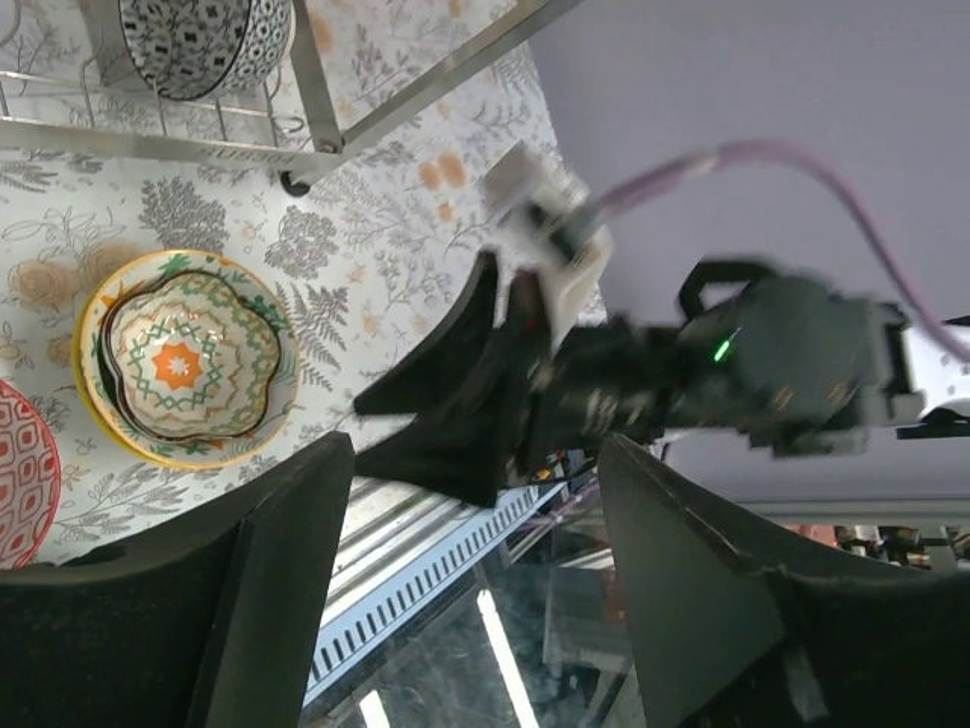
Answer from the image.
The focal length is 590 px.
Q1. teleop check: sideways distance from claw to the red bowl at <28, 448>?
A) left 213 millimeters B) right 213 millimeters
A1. A

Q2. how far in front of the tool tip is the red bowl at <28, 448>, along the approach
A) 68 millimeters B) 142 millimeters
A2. A

